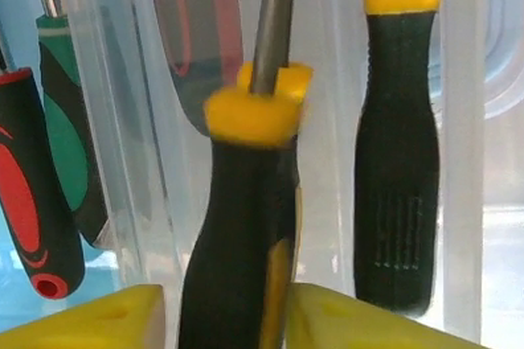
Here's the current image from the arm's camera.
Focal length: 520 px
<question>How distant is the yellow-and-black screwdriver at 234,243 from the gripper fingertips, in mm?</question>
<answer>20 mm</answer>
